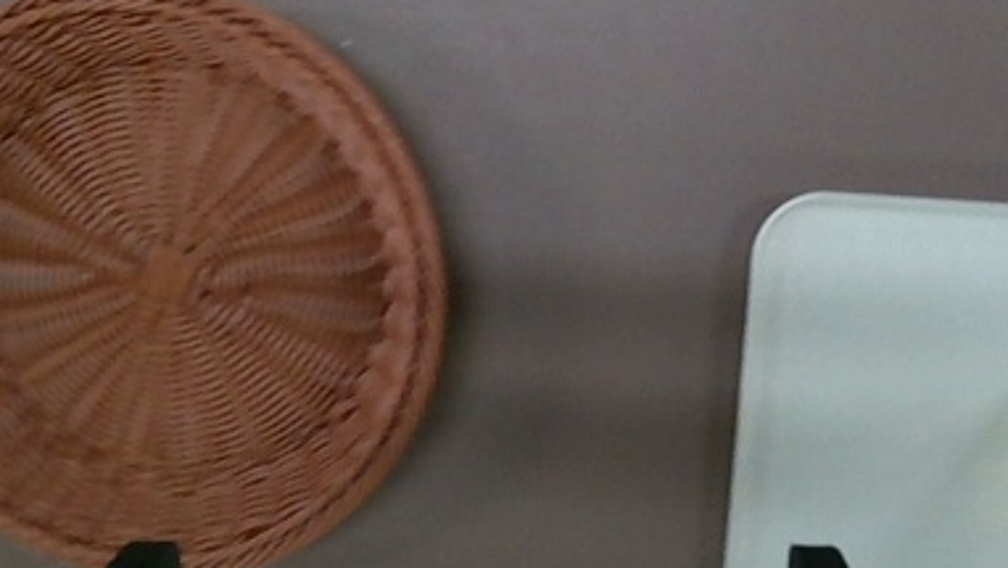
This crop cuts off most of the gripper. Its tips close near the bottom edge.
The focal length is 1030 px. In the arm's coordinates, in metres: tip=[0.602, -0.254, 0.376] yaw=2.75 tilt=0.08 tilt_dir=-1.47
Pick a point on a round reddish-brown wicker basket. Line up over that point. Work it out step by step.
Round reddish-brown wicker basket: pixel (149, 265)
Where the gripper would land: (568, 257)
Gap right in the picture ≈ -0.217 m
Gap up in the picture ≈ 0.000 m
Picture right, in the arm's axes = (cos(yaw), sin(yaw)) = (cos(2.75), sin(2.75)) = (-0.924, 0.382)
Picture up, in the arm's axes = (-sin(yaw), cos(yaw)) = (-0.382, -0.924)
Move = gap right × picture right + gap up × picture up = -0.217 × (-0.924, 0.382) + 0.000 × (-0.382, -0.924) = (0.201, -0.083) m
Target = tip + move = (0.602, -0.254) + (0.201, -0.083) = (0.803, -0.337) m
Length of the move = √(0.201² + (-0.083)²) = 0.217 m
Already lined up (within 0.02 m)? 0.217 ≥ 0.02, so no
